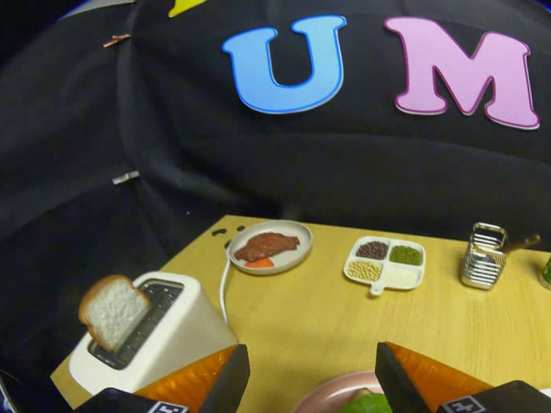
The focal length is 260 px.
Q: Say which is nearer to the lens: the point at <261, 343> or the point at <167, 330>.
A: the point at <167, 330>
Q: Say which is nearer to the lens: the bread slice at <112, 311> or the point at <211, 177>.
A: the bread slice at <112, 311>
Q: Say which is nearer to the lens: the point at <388, 389> or the toaster at <173, 338>.
A: the point at <388, 389>
Q: Say which is nearer to the lens: the point at <338, 316> or the point at <316, 120>.
A: the point at <338, 316>
Q: dist the toaster at <173, 338> to the bread slice at <112, 311>?
A: 8.4 cm
Q: Say the depth of the point at <278, 194>.
A: 79.5 cm
Q: How far apart, point to point, are the point at <316, 120> and the point at <167, 330>?
A: 61.1 cm
